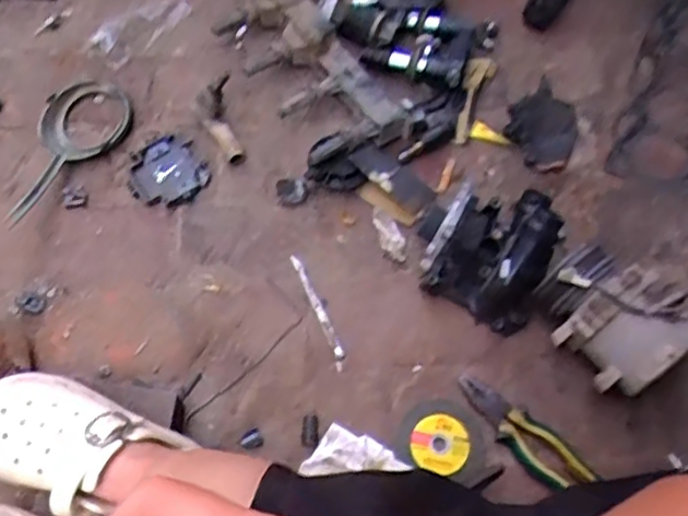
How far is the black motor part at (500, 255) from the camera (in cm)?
85.2
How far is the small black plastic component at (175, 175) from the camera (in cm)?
88.5
